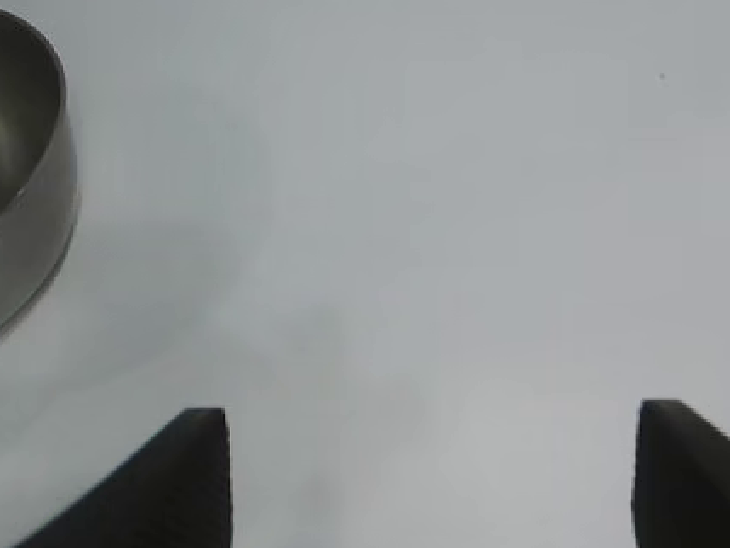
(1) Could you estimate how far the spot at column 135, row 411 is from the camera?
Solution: 0.366 m.
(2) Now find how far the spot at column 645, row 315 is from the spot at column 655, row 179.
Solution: 0.086 m.
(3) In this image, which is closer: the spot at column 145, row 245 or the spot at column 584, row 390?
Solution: The spot at column 584, row 390.
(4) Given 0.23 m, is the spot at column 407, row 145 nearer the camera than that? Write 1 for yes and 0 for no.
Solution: 0
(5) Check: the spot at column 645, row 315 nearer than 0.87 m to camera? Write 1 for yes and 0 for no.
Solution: 1
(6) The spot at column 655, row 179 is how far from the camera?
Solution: 0.426 m.
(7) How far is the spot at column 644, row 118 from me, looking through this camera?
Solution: 0.456 m.
